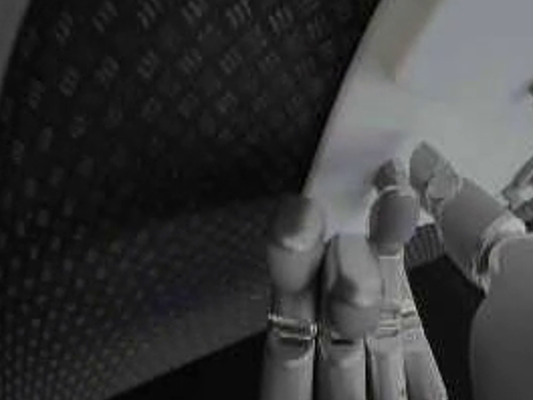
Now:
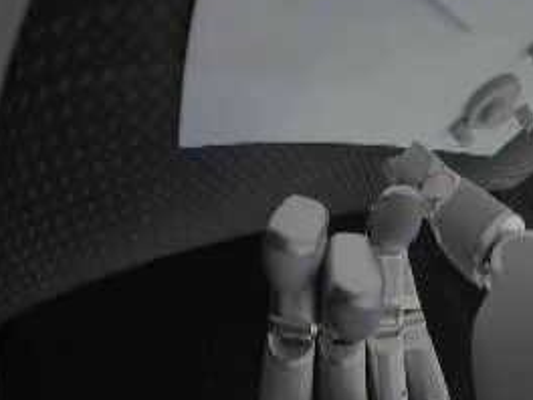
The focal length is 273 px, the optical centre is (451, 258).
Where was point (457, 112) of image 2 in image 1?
[508, 180]
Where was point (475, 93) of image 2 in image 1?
[525, 164]
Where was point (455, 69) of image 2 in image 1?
[512, 153]
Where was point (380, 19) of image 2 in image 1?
[463, 139]
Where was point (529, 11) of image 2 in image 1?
out of view
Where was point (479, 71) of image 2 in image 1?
[530, 148]
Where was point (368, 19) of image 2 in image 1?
[454, 141]
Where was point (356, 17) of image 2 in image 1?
[445, 142]
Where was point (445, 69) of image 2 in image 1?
[504, 156]
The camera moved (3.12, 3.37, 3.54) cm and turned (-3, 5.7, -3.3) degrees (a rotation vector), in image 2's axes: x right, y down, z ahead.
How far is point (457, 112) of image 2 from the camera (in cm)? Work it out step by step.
Match in image 1: (508, 180)
Lens distortion: too large to triangulate
Depth ≈ 24.5 cm
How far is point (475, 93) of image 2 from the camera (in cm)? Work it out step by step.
Match in image 1: (525, 164)
Lens distortion: too large to triangulate
Depth ≈ 23.2 cm
